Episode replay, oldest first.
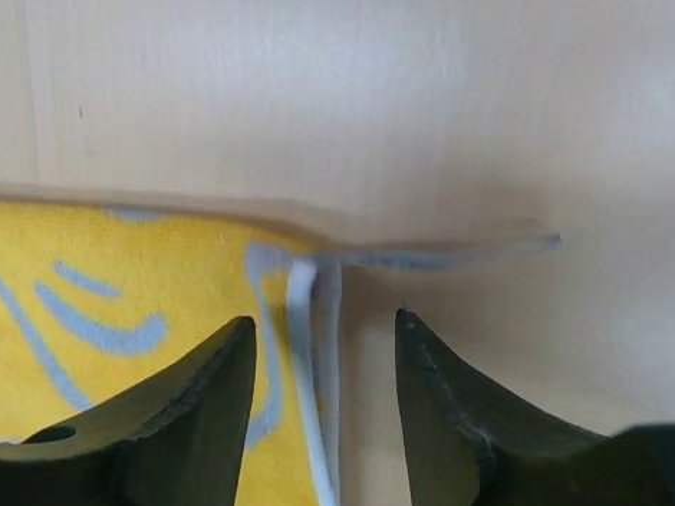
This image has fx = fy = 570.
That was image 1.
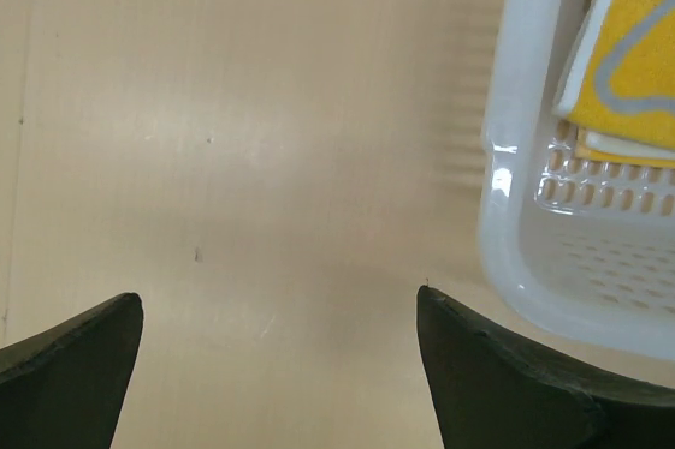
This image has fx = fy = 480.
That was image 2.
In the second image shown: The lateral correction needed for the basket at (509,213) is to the right.
